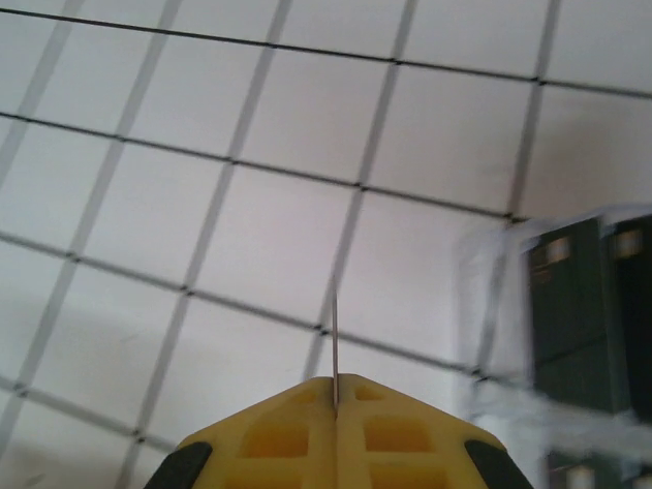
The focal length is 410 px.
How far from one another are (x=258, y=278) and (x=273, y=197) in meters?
0.058

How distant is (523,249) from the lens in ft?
0.757

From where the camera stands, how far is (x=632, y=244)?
0.170 metres

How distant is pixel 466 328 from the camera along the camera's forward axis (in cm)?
24.9

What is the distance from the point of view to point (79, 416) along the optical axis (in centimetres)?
27.8

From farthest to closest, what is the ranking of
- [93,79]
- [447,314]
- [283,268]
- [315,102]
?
[93,79] > [315,102] > [283,268] > [447,314]

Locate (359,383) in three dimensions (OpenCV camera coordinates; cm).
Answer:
(0.7, 2.9, 8.4)

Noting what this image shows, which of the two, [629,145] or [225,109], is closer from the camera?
[629,145]

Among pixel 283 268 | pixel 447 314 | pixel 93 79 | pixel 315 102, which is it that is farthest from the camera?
pixel 93 79

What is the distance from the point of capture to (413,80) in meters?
0.294

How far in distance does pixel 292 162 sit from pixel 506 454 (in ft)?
0.845

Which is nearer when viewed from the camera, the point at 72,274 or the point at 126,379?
the point at 126,379

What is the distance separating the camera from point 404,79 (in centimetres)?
29.5

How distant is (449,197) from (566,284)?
9.9cm

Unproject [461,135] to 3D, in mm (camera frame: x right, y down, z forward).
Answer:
(92, -74, 278)

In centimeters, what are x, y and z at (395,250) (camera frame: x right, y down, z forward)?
(4.5, 0.4, 26.8)

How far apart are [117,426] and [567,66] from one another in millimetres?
391

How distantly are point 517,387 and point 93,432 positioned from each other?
0.276 meters

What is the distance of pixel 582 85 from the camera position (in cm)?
27.2

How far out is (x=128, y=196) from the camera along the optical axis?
1.024 feet

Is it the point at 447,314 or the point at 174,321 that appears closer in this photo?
the point at 447,314

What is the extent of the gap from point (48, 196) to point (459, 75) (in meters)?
0.330

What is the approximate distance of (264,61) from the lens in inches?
12.57
